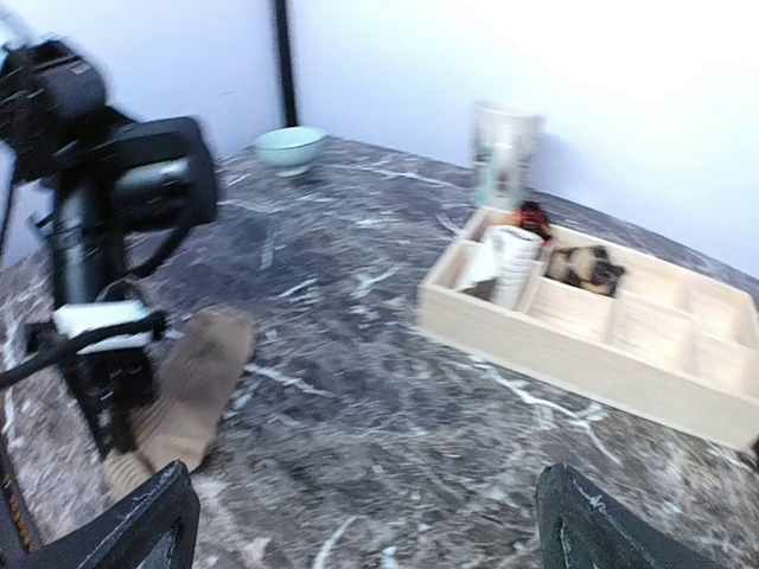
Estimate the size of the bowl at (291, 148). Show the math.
Real size: about 9.7 cm
Edges: (257, 151), (320, 151)
Apparent size = 320 - 257 = 63 px
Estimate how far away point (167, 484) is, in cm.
7.9
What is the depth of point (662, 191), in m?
0.471
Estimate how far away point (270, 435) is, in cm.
26.7
